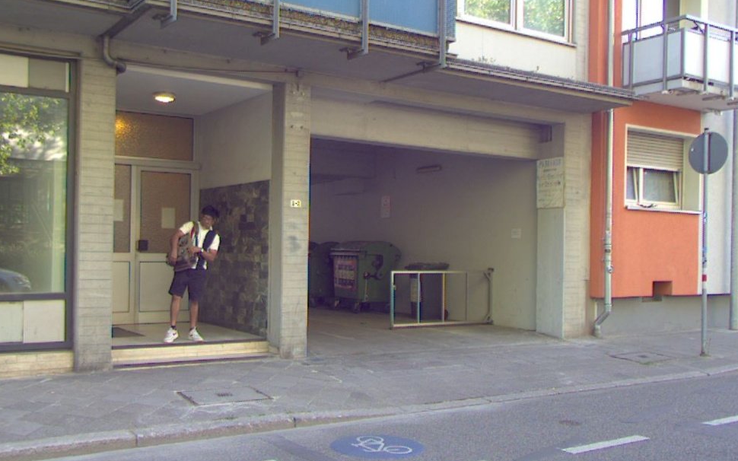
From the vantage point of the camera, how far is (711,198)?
1483 cm

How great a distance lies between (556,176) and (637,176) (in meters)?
2.52

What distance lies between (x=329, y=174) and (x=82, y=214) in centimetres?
1008

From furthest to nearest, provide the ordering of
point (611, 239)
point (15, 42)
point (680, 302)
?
1. point (680, 302)
2. point (611, 239)
3. point (15, 42)

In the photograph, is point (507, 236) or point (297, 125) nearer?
point (297, 125)

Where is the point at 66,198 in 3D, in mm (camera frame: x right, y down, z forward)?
(-3312, -332, 7894)

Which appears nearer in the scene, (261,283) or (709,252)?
(261,283)

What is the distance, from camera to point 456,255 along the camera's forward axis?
14620mm

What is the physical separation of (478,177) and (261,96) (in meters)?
5.66

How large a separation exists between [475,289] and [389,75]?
17.4 ft

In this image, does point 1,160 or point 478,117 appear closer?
point 1,160

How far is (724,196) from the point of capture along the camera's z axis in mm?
15007

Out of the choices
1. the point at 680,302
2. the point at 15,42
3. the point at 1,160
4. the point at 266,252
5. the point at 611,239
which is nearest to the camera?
the point at 15,42

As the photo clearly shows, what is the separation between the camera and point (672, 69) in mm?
12279

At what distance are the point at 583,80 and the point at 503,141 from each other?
5.48ft

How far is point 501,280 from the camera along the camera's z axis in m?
13.7

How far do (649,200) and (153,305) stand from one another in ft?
29.6

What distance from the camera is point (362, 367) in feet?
28.9

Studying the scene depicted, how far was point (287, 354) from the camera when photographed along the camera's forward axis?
928 centimetres

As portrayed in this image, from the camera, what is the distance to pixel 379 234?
16534 mm

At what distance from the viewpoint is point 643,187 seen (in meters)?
14.4

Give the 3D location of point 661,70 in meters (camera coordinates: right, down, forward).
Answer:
(4.52, -2.40, 12.40)

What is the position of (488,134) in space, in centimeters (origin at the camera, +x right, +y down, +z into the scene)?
(187, -148, 1239)
